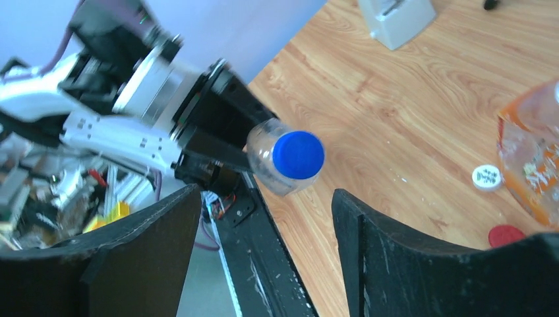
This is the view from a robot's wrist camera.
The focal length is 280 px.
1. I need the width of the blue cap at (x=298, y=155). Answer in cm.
Approximately 3.1 cm.
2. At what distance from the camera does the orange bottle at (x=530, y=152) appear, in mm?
Roughly 260 mm from the viewpoint.
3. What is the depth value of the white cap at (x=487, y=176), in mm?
329 mm, roughly.
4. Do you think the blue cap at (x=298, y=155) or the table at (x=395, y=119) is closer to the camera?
the blue cap
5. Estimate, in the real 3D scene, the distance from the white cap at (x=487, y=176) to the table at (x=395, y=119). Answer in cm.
My estimate is 16.0 cm.
